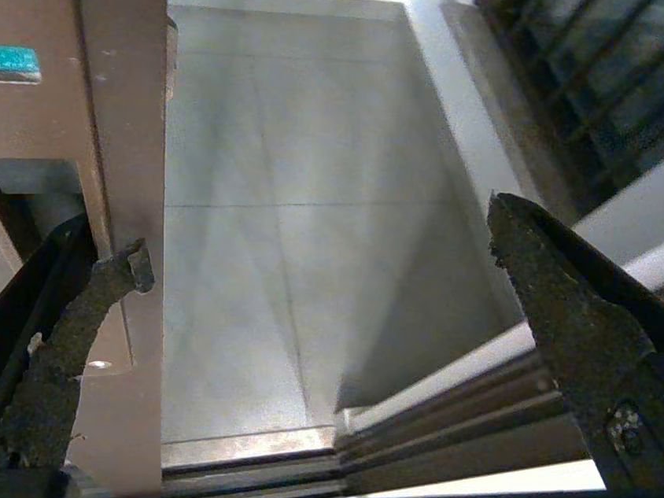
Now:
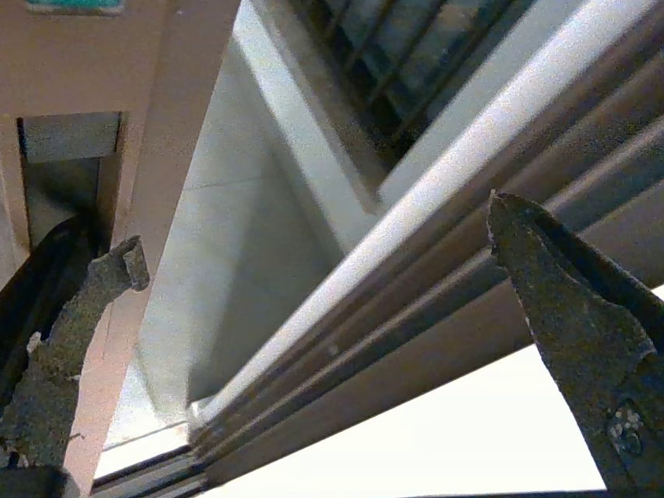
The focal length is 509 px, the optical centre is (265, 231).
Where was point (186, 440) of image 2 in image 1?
[330, 444]
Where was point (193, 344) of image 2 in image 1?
[350, 354]
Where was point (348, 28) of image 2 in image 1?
[554, 64]
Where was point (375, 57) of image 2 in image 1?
[582, 96]
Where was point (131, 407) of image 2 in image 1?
[285, 401]
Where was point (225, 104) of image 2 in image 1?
[408, 126]
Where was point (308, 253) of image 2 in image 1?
[474, 286]
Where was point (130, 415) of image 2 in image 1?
[283, 408]
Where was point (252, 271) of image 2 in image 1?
[415, 294]
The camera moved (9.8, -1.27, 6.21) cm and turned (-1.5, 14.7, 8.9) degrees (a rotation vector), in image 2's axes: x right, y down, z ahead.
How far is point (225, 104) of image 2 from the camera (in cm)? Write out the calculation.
Match in image 1: (408, 126)
Lens distortion: small
With the camera's turn undone = (408, 126) rotated by (1.5, -14.7, -8.9) degrees = (256, 105)
Disparity in x = 256 - 225 = 31 px
Pixels from centre = 256 - 265 = -9 px
Depth = (focal length * move right - pixels from centre * move ahead) / disparity = (509 * 9.8 - (-9) * 6.21) / 31 = (4988.2 - (-55.89)) / 31 = 5044.09 / 31 = 162.7 cm
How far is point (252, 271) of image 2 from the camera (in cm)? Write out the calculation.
Match in image 1: (415, 294)
Lens distortion: small
With the camera's turn undone = (415, 294) rotated by (1.5, -14.7, -8.9) degrees = (287, 265)
Disparity in x = 287 - 252 = 35 px
Pixels from centre = 287 - 265 = 22 px
Depth = (focal length * move right - pixels from centre * move ahead) / disparity = (509 * 9.8 - 22 * 6.21) / 35 = (4988.2 - 136.62) / 35 = 4851.58 / 35 = 138.6 cm
